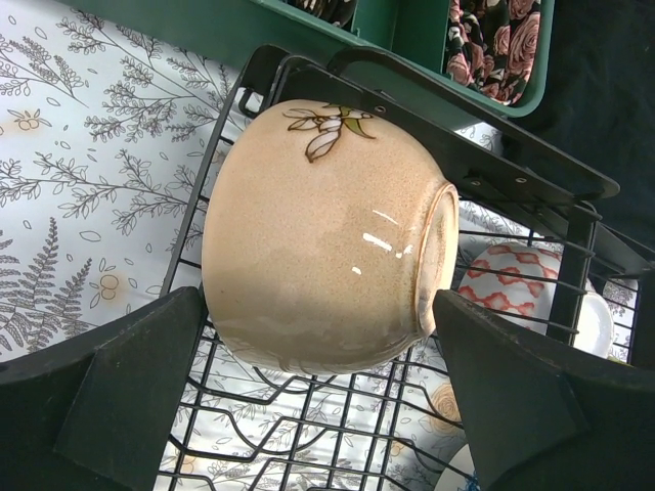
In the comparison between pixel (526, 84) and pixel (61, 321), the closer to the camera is pixel (61, 321).
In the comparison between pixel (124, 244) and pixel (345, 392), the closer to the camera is pixel (124, 244).
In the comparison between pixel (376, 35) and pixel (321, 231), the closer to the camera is pixel (321, 231).
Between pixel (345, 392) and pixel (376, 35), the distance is 0.251 m.
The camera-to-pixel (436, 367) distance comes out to 0.301 m.
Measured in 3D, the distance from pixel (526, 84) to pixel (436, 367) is 0.202 m.
